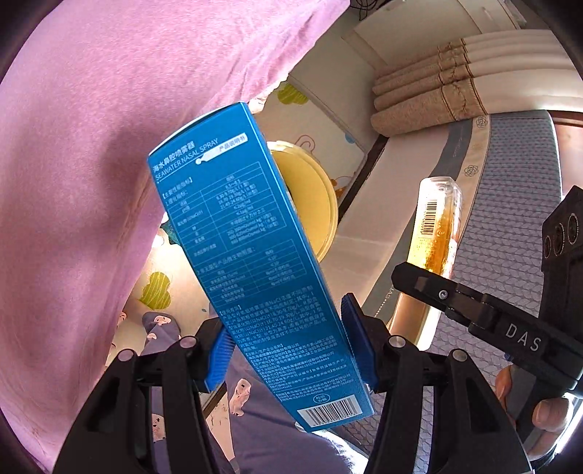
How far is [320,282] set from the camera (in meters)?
0.082

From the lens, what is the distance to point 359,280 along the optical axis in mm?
511

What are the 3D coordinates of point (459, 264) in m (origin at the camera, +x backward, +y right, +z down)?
(-0.311, 0.291, 0.038)

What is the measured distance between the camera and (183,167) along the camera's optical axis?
0.072 meters

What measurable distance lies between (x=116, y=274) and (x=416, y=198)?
0.596 metres

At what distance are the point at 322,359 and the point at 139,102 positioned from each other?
0.653 ft

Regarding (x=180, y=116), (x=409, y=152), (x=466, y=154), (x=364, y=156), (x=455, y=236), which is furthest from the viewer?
(x=364, y=156)

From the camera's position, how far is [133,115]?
0.112 meters

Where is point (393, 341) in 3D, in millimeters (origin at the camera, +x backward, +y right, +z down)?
(-72, 38, 37)

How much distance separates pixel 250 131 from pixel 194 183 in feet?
0.089

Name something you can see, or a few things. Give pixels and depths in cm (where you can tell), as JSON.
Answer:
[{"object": "blue nasal spray box", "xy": [248, 255], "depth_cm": 8.0}, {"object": "pink bed cover", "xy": [91, 146]}]

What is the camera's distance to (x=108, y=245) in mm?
148

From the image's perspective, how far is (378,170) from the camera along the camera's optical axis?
0.709 meters

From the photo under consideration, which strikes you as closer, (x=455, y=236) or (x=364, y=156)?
(x=455, y=236)

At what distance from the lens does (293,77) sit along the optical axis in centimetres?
63.1

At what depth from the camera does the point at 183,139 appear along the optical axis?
0.228 feet

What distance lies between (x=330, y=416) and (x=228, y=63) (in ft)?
0.884

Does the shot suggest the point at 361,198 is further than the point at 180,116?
Yes
